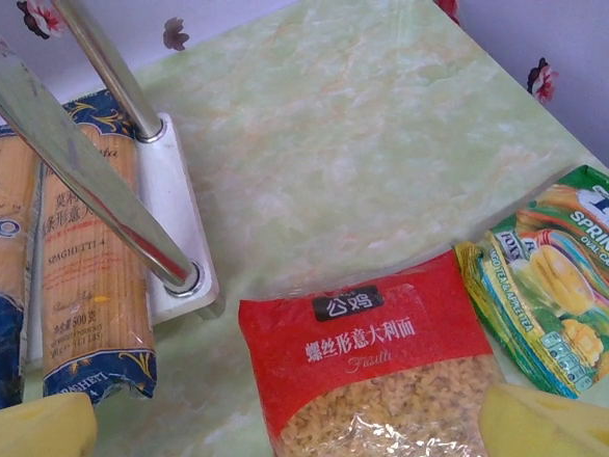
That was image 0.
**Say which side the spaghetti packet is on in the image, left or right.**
left

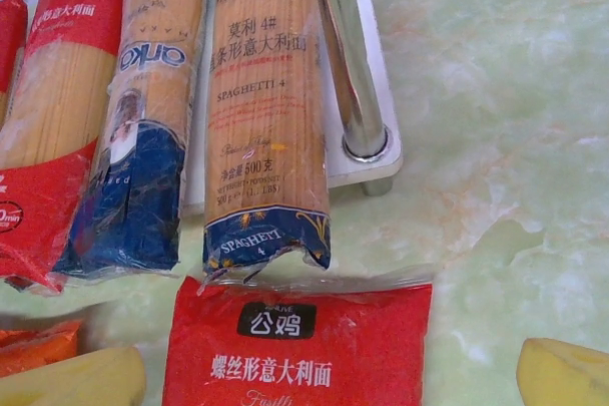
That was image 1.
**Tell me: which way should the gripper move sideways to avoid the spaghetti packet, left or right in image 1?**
right

